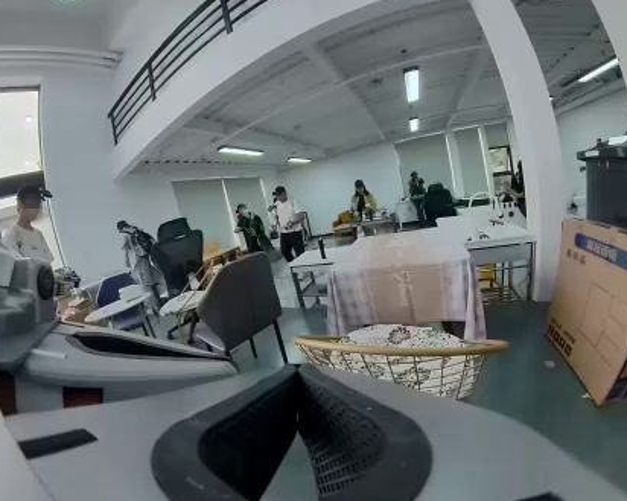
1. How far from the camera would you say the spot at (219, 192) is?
It's roughly 511.3 cm from the lens.
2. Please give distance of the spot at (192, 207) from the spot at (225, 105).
Roughly 253.3 cm in a straight line.
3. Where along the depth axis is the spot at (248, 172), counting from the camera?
About 539.3 cm.
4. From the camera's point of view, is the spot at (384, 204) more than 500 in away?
No.
